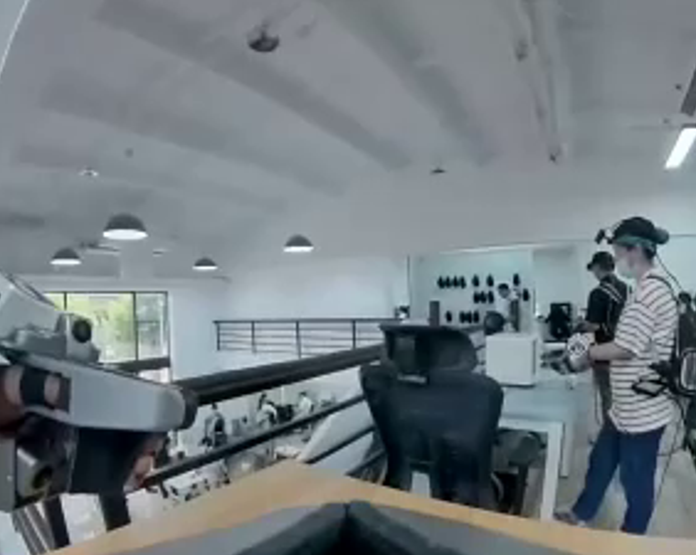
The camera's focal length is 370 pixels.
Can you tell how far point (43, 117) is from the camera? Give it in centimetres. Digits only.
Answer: 354.1
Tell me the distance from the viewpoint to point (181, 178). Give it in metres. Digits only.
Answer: 5.963
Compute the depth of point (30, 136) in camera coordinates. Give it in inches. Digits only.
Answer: 150.6
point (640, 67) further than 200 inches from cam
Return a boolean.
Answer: False
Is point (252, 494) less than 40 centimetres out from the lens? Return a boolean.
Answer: False
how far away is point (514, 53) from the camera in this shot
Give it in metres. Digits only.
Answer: 3.081
